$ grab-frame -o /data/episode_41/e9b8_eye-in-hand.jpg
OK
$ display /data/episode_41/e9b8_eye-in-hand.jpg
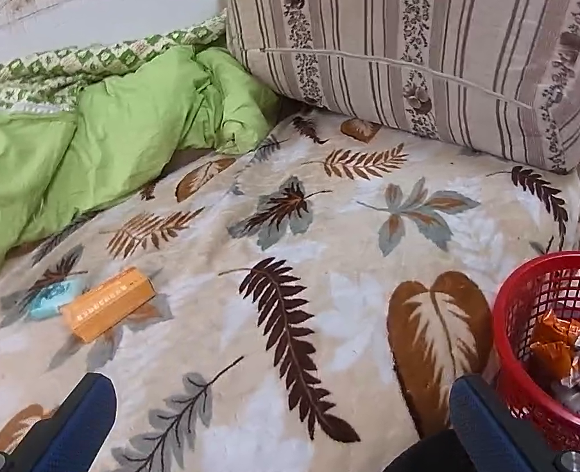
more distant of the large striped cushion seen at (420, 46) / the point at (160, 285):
The large striped cushion seen at (420, 46).
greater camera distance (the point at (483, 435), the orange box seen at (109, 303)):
The orange box seen at (109, 303).
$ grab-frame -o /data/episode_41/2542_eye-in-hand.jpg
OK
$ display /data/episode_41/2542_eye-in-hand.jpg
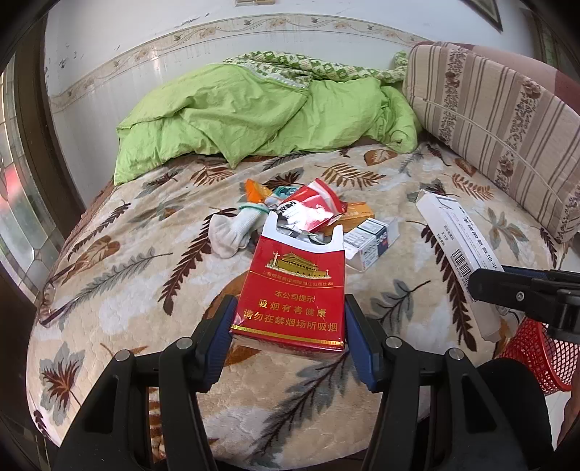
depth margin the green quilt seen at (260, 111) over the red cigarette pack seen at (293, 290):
44.7 cm.
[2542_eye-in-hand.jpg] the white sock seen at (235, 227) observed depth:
29.4 cm.
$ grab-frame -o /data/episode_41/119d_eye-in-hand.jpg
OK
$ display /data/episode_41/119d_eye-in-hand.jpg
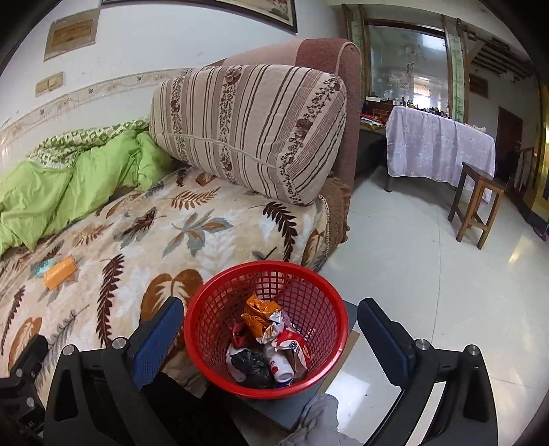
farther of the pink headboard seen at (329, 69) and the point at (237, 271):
The pink headboard seen at (329, 69).
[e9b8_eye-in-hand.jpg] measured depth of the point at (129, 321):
39.1 cm.
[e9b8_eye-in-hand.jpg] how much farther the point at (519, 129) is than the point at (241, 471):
23.5 cm.
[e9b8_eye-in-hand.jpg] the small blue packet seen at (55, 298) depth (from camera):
41.5 cm.
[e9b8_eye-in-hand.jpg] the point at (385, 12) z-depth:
55.7 cm.
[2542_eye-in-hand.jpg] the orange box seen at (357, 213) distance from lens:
33.9 cm.
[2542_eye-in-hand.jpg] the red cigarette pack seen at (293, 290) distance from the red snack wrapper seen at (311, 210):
19.9 cm.
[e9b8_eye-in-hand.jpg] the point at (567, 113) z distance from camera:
39.2 cm.
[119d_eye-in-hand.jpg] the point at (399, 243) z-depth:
103.9 cm.
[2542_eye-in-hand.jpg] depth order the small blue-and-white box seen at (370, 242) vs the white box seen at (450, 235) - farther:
The small blue-and-white box.
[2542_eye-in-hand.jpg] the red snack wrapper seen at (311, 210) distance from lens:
30.0 cm.
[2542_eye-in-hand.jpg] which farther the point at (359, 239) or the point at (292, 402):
The point at (359, 239).
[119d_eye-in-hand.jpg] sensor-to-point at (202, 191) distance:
62.7 cm.
